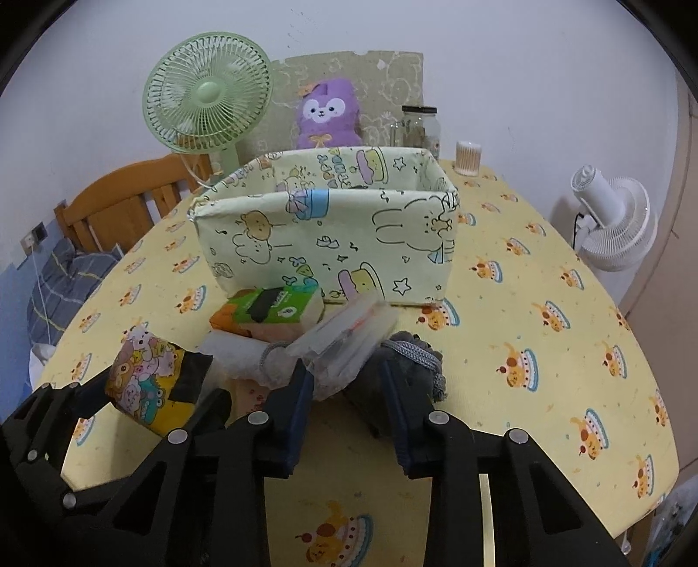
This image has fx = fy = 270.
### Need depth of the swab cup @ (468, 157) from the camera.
About 458 mm from the camera.

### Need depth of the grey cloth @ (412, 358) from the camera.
About 137 mm from the camera.

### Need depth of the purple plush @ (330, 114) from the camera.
About 449 mm from the camera.

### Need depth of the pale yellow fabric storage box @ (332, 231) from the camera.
About 174 mm from the camera.

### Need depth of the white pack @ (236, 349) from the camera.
About 155 mm from the camera.

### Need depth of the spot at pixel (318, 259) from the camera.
About 191 mm from the camera.

